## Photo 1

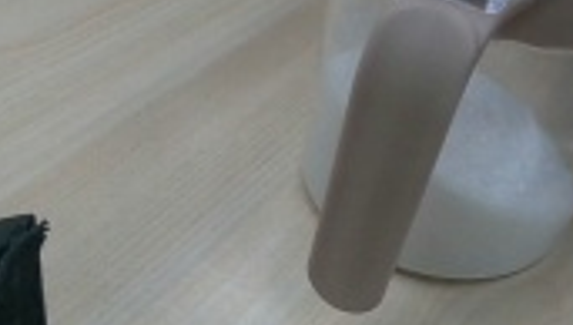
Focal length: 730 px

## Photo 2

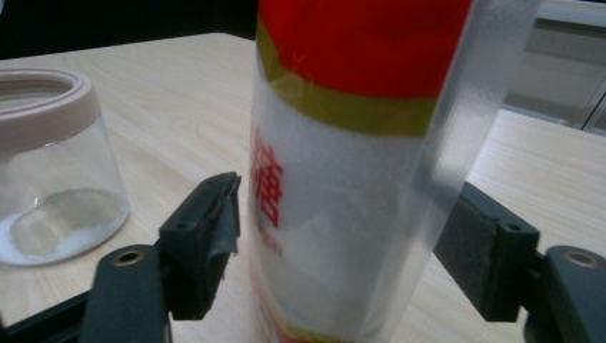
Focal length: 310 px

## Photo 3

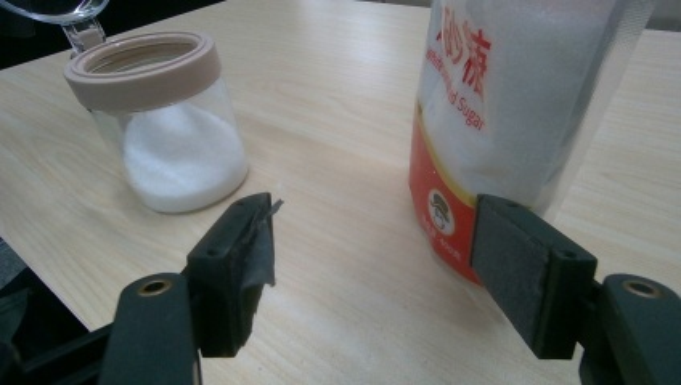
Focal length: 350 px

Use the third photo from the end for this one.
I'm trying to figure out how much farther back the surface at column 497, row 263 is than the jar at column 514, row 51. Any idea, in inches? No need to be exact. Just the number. 2
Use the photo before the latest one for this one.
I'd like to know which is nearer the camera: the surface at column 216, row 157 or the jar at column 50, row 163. jar at column 50, row 163
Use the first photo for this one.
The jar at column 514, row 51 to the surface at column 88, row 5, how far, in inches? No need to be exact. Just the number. 7
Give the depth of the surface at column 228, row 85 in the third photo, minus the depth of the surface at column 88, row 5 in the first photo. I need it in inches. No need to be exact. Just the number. 4
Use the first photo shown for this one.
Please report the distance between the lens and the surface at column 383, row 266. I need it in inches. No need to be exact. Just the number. 6
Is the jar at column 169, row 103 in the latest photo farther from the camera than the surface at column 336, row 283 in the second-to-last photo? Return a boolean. True
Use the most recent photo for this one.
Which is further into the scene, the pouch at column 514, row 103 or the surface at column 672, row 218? surface at column 672, row 218
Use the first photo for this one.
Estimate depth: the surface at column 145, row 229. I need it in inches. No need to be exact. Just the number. 8
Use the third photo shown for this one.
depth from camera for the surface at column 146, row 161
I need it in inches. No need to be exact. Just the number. 8
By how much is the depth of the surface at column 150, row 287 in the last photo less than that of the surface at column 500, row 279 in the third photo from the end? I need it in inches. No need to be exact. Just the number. 5
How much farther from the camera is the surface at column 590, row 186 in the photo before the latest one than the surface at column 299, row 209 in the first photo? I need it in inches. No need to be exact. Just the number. 3
